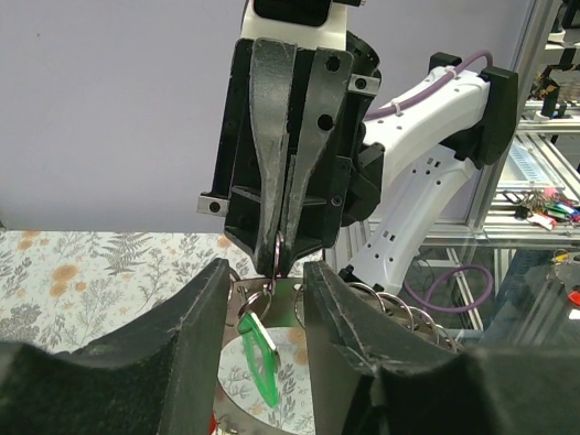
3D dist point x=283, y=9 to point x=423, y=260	66.1 cm
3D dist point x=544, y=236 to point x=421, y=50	44.8 cm
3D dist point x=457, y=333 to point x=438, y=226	26.0 cm
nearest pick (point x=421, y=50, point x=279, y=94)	point x=279, y=94
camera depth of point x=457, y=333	66.6 cm
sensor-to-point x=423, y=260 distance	80.4 cm
